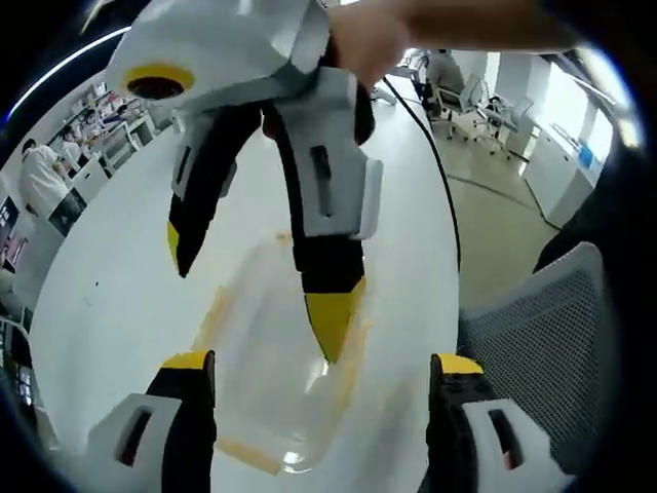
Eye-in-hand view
- Using depth, how far is the surface at 190,294 from the surface at 393,411, in cm?
- They're about 27.6 cm apart.
- What's the camera depth reading for the surface at 301,349, in cm?
- It's 20.4 cm away.
- From where the camera stands, is the surface at 190,294 or the surface at 393,411 closer?
- The surface at 393,411.
- what is distance of the surface at 425,239 to the camera
(Unit: cm)
- The depth is 27.5 cm.
- Distance from camera: which is greater, the surface at 256,261 or the surface at 168,174?
- The farther one is the surface at 168,174.
- Please tell me the depth of the surface at 396,226 as seen from the camera. (Unit: cm)
- Around 29.1 cm.
- Between the surface at 168,174 and the surface at 425,239, what's the distance, in cm?
- I'd say 61.6 cm.
